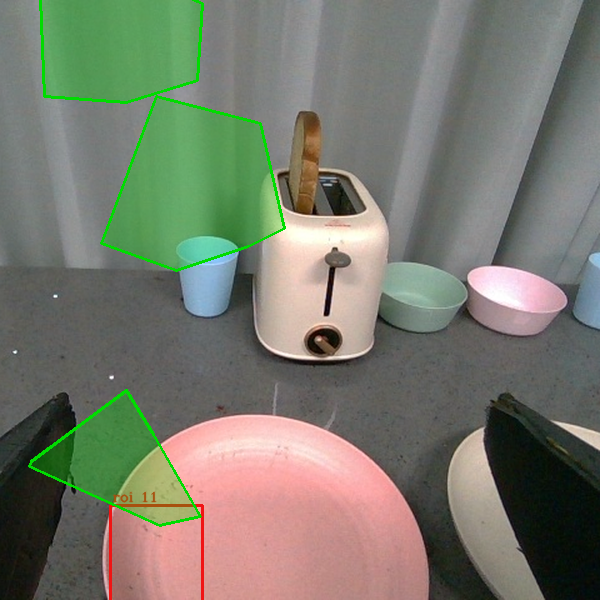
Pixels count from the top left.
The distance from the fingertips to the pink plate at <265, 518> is thirteen inches.
